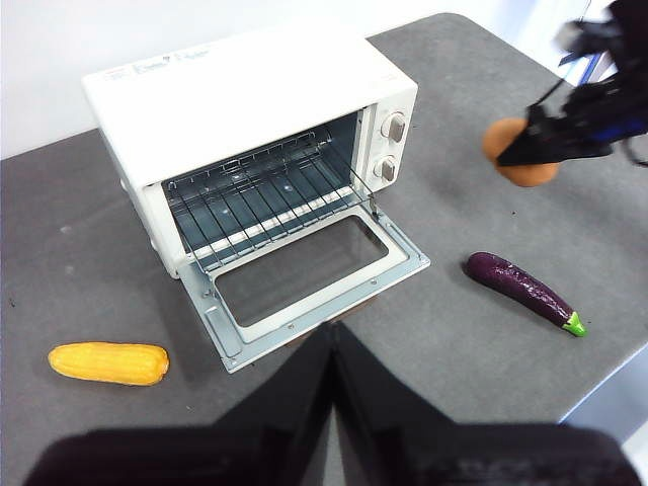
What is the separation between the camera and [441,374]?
56.7 centimetres

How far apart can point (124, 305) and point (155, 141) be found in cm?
23.7

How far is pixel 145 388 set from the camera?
541mm

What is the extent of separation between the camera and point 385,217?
2.161 feet

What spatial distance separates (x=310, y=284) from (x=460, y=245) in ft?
0.77

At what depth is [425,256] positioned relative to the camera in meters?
0.61

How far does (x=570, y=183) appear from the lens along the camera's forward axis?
775mm

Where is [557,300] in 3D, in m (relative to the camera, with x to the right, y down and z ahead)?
(0.293, 0.073, 0.599)

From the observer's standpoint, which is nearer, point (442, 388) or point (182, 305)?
point (442, 388)

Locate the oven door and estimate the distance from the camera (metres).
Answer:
(309, 278), 0.642 metres

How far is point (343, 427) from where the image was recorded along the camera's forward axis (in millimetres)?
104

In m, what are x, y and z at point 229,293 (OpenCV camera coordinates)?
(-0.139, 0.067, 0.623)

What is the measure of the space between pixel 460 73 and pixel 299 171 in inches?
18.29

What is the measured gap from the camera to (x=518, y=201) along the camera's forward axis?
0.75 metres

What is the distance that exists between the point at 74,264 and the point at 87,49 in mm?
337

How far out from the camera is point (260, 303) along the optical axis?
0.61m

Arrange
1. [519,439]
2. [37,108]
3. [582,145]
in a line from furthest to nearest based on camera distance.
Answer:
[37,108] → [582,145] → [519,439]

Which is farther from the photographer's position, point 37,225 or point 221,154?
point 37,225
